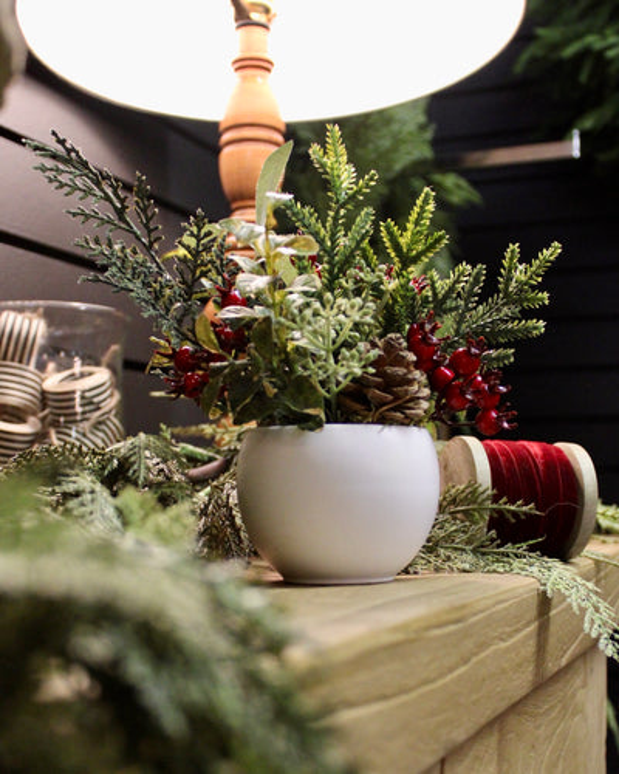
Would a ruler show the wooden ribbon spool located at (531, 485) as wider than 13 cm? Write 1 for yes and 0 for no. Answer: 0
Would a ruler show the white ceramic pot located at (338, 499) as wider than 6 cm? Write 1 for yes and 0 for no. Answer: 1
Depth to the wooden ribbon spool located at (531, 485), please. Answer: 86.6 cm.
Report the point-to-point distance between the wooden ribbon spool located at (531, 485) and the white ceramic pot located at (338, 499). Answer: Roughly 21.6 cm.
